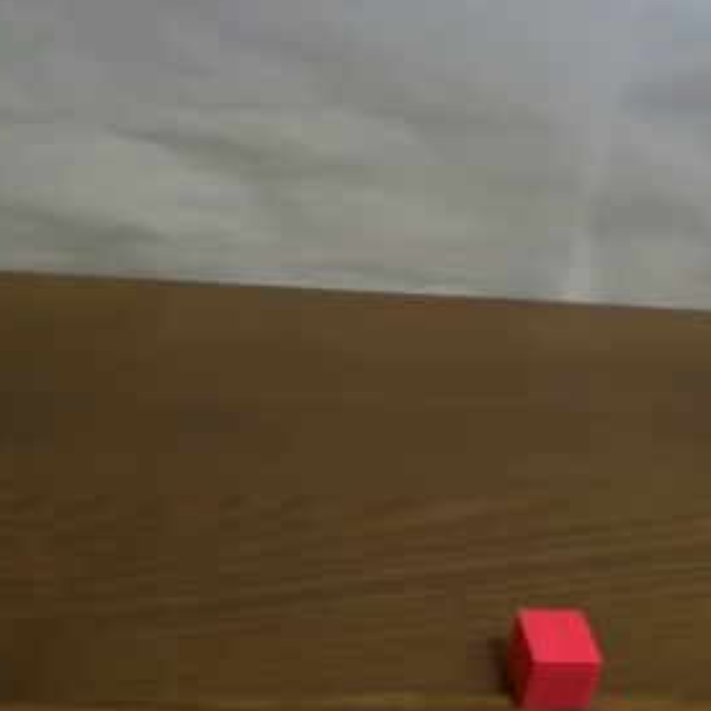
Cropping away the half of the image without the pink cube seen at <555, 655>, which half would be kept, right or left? Right.
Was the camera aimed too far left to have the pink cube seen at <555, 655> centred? Yes.
